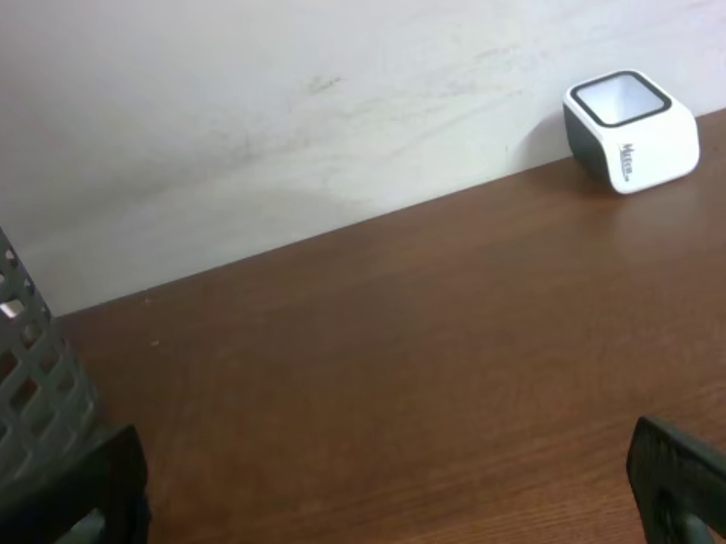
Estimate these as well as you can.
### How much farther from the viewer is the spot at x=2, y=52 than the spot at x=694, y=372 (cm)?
27.6

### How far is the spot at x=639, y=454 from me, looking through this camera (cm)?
8.9

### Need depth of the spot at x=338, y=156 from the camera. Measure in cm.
60.2

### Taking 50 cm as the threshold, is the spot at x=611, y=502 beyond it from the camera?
No.

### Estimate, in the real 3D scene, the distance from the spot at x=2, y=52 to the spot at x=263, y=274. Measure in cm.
36.8

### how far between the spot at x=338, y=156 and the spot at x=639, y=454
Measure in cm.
54.8

